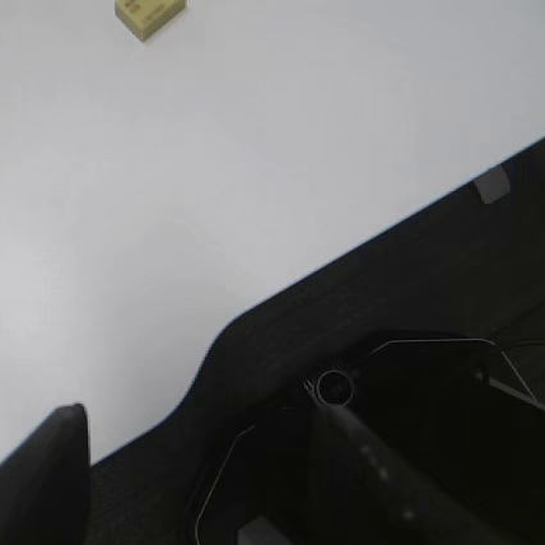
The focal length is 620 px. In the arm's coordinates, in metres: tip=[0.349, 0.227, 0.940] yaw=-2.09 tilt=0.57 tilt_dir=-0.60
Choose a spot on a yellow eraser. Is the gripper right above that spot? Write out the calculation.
Yellow eraser: pixel (147, 18)
Where the gripper would land: (172, 425)
Offset right in the image ≈ -0.015 m
Offset up in the image ≈ 0.202 m
Image right, in the arm's axes = (cos(yaw), sin(yaw)) = (cos(-2.09), sin(-2.09)) = (-0.496, -0.868)
Image up, in the arm's axes = (-sin(yaw), cos(yaw)) = (0.868, -0.496)
Move = offset right × image right + offset up × image up = -0.015 × (-0.496, -0.868) + 0.202 × (0.868, -0.496) = (0.183, -0.087) m
Target = tip + move = (0.349, 0.227) + (0.183, -0.087) = (0.532, 0.140) m
Length of the move = √(0.183² + (-0.087)²) = 0.203 m
Lined up (within 0.02 m)? 0.203 ≥ 0.02, so no
